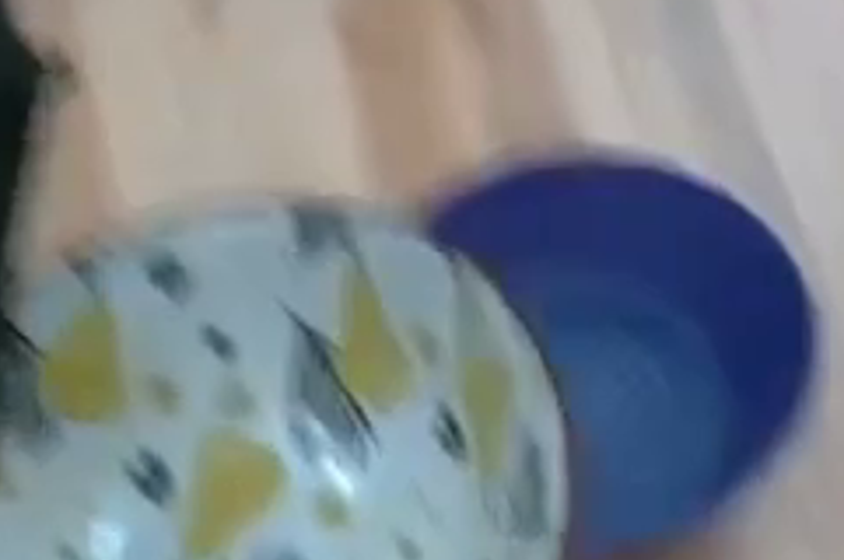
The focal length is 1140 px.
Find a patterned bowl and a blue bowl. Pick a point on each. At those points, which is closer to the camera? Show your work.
Patterned bowl: at (281, 435), depth ≈ 19.6 cm
Blue bowl: at (646, 274), depth ≈ 33.3 cm
Depths: 19.6 < 33.3
Closer to the camera: patterned bowl
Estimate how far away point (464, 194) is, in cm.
31.8
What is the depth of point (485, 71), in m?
0.391
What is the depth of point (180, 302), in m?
0.199
